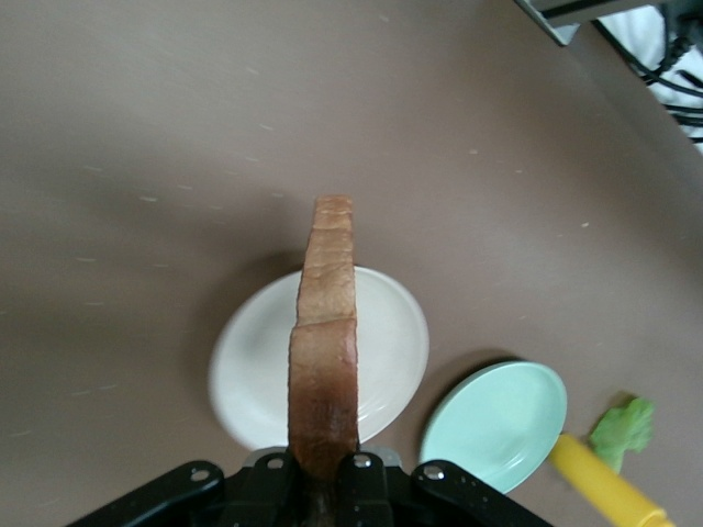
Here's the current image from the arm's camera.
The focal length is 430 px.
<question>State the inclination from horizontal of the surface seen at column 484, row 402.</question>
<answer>about 3 degrees</answer>
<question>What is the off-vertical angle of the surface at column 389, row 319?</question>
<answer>about 85 degrees</answer>
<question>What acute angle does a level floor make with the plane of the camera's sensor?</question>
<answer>about 28 degrees</answer>
